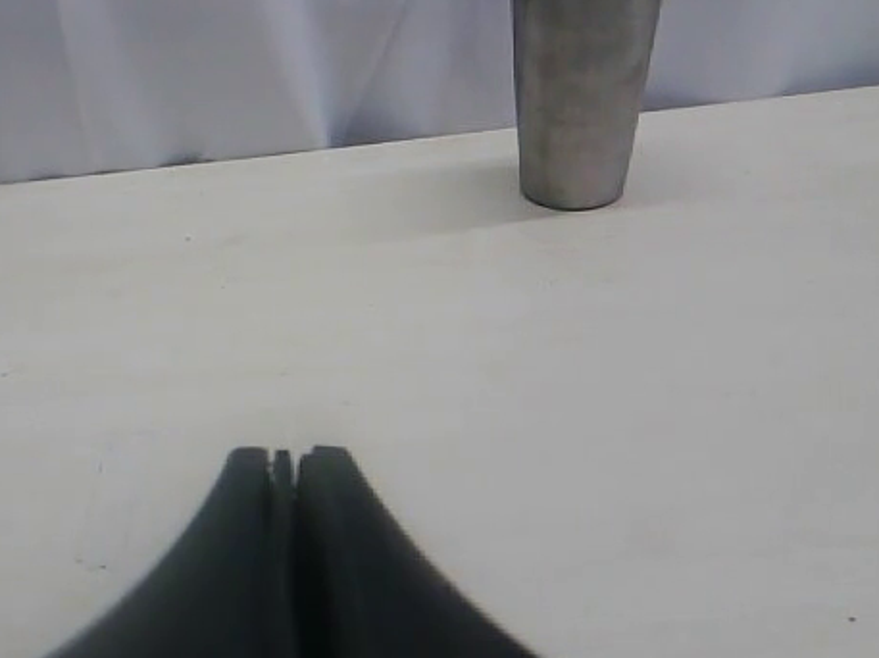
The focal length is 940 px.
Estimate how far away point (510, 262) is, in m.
0.525
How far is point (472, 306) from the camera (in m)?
0.493
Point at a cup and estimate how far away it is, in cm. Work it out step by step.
Pixel: (583, 66)
Edges: (515, 73), (649, 65)
Apparent size = sqrt((649 - 515)^2 + (73 - 65)^2) = 134 px
True size: about 7.2 cm
Depth = focal length * true size / apparent size = 940 * 7.2 / 134 = 50.5 cm
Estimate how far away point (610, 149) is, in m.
0.545
